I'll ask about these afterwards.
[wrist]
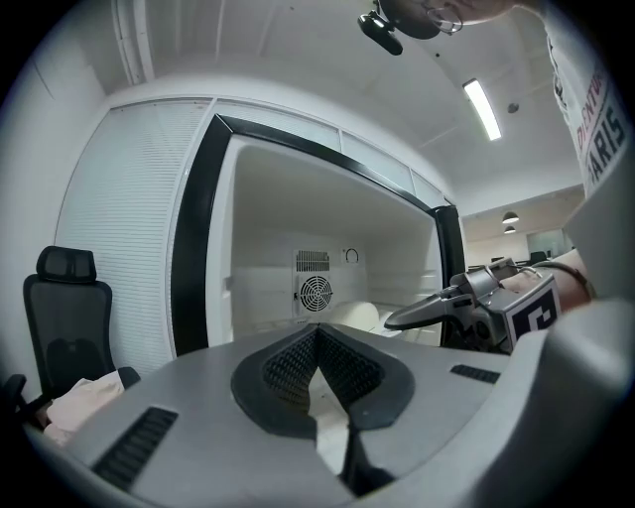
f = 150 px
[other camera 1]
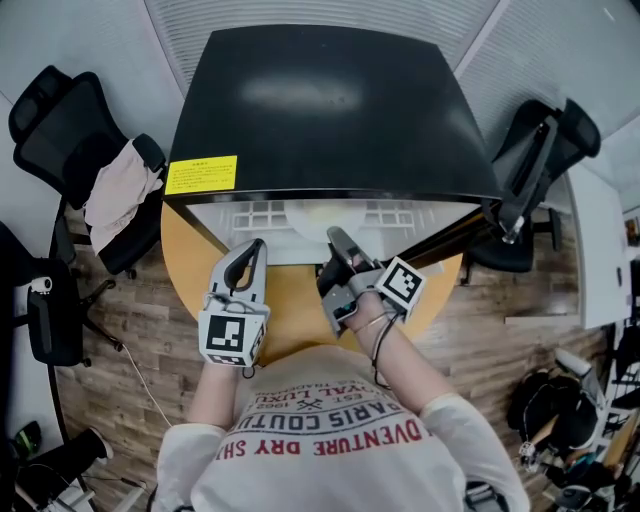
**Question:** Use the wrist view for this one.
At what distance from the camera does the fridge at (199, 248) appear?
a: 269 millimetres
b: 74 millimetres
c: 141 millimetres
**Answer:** b

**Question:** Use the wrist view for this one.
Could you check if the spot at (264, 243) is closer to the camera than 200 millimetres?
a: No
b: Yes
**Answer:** a

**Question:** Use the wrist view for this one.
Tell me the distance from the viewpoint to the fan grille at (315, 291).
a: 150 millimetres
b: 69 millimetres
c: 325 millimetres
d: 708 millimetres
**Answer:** c

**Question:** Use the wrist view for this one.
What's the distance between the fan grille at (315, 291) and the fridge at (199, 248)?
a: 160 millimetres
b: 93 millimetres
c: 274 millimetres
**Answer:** c

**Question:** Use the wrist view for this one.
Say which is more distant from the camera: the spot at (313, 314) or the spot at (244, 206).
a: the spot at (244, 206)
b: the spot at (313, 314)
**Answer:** b

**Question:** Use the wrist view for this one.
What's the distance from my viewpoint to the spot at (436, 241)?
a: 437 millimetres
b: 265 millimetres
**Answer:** b

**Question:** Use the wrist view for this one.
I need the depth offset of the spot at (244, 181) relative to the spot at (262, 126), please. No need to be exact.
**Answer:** 26 millimetres

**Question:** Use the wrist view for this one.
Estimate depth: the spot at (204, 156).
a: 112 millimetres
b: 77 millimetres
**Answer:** b

